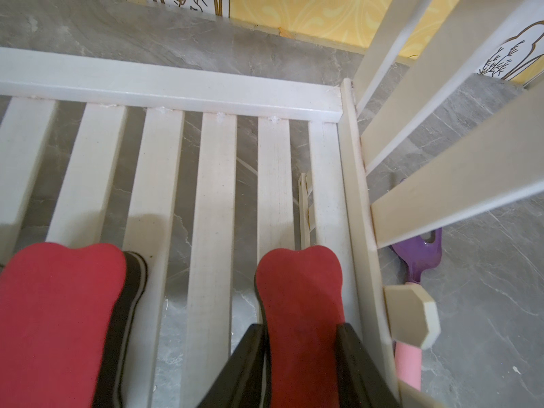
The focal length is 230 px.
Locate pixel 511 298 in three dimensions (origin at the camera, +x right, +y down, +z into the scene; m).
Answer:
(0.303, 0.112, 0.259)

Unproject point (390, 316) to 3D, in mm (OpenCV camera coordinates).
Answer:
(53, 47, 97)

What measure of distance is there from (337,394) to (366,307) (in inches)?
1.54

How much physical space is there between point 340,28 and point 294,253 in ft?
1.37

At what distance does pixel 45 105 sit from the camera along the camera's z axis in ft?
0.43

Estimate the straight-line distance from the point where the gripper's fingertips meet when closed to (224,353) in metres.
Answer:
0.03

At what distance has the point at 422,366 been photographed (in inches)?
8.91

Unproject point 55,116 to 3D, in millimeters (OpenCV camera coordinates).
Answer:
(-112, -42, 132)

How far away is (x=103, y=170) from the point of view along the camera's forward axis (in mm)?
122

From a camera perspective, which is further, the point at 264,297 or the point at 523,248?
the point at 523,248

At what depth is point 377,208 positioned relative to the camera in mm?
109

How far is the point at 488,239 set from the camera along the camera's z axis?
281 mm

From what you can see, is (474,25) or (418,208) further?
(418,208)

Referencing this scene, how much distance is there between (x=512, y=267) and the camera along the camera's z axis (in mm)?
272

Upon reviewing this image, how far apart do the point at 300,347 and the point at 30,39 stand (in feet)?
1.39

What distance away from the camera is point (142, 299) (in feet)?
0.34

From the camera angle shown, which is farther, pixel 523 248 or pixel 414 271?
pixel 523 248

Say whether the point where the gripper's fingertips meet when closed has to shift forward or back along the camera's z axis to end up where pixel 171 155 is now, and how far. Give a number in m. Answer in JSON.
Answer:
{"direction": "forward", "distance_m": 0.034}

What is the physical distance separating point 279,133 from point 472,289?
0.30m

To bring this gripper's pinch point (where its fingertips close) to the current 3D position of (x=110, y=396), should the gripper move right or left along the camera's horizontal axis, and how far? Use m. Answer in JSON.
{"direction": "left", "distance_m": 0.064}

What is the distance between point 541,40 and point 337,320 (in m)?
0.60

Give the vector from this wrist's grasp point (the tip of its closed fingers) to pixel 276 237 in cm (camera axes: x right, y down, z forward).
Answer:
(-0.7, -3.5, 2.4)

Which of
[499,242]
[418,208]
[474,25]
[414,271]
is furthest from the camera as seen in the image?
[499,242]

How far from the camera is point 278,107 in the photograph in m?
0.14

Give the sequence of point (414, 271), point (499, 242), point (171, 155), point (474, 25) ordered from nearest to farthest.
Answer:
point (474, 25), point (171, 155), point (414, 271), point (499, 242)

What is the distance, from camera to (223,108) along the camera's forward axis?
0.449 ft

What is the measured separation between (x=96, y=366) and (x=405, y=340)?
0.364 feet
